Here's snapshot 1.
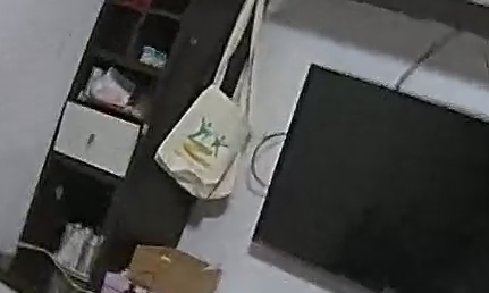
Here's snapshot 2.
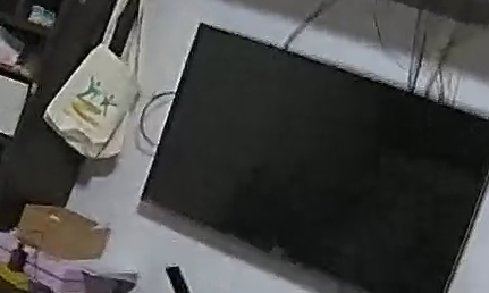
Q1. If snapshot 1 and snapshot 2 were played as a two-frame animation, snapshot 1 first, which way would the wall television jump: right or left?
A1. left

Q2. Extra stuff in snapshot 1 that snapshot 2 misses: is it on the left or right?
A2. left

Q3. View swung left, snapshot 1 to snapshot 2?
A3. no

